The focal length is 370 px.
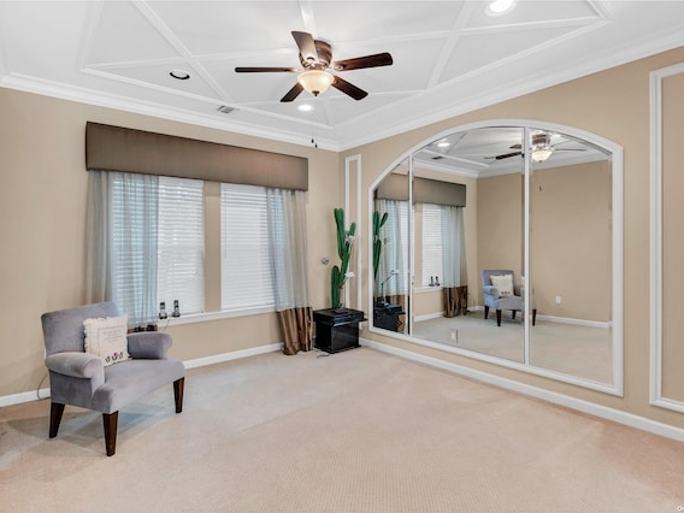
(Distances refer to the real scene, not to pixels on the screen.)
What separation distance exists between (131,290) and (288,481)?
2464 mm

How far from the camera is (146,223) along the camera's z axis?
12.1 ft

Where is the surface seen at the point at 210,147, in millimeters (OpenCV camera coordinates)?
(-1484, -1224, 4182)

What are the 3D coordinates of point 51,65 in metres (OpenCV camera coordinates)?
(-2.32, -1.52, 2.94)

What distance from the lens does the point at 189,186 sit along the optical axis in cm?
411

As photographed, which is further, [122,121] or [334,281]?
[334,281]

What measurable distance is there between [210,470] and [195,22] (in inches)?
113

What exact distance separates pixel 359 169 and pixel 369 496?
397cm

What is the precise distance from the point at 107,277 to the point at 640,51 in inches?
186

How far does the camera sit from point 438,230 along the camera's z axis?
14.3 feet

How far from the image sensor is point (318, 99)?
381 cm

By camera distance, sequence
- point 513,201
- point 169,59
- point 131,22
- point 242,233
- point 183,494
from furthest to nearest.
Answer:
point 242,233 → point 513,201 → point 169,59 → point 131,22 → point 183,494

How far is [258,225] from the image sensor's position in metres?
4.62

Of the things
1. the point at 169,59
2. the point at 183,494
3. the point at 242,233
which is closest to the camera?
the point at 183,494

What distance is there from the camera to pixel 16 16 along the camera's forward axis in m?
2.31

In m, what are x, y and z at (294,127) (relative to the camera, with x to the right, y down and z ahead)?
(-0.59, -1.60, 4.63)

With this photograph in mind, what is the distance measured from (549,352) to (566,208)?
1260 mm

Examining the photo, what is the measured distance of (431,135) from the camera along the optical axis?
422 centimetres

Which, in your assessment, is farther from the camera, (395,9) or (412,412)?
(412,412)

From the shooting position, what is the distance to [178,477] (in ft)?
7.20

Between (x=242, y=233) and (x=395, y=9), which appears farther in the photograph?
(x=242, y=233)

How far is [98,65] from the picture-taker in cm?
299

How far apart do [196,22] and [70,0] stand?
27.8 inches
